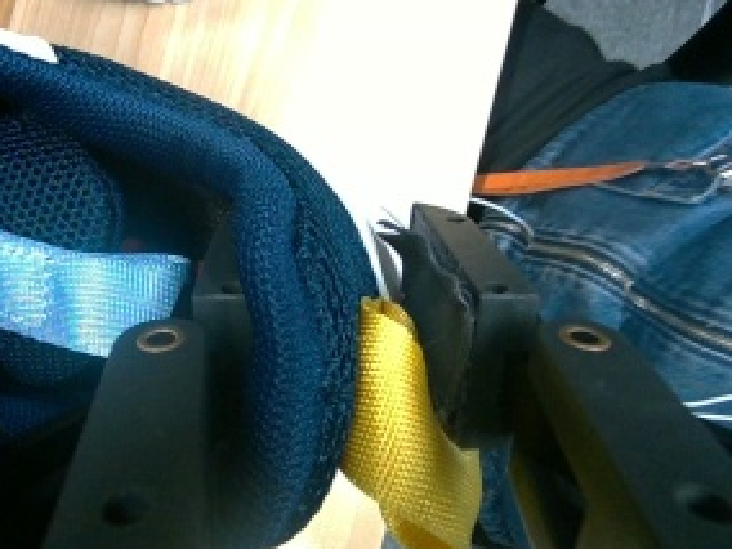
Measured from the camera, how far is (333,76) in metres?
0.354

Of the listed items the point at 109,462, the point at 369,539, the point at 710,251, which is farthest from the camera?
the point at 369,539

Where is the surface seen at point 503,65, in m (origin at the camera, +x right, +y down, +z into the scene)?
(0.109, -0.167, 0.458)

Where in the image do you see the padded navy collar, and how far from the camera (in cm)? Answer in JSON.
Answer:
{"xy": [300, 277], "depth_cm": 8.6}

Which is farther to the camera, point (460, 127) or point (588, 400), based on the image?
point (460, 127)

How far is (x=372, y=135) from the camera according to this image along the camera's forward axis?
36.0 centimetres

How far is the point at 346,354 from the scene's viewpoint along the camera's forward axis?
0.285 feet

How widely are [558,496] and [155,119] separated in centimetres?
8.5

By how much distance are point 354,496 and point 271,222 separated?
31.0 cm

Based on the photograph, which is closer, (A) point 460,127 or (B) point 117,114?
(B) point 117,114

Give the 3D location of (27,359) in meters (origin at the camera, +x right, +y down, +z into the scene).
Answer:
(-0.068, 0.017, 0.106)

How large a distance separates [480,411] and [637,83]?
46.2cm

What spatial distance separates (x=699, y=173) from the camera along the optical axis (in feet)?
1.164

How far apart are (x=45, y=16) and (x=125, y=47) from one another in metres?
0.050

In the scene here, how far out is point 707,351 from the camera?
0.306 m

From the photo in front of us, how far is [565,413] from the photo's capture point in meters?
0.071

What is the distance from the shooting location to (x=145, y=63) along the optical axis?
328mm

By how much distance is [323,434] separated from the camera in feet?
0.268
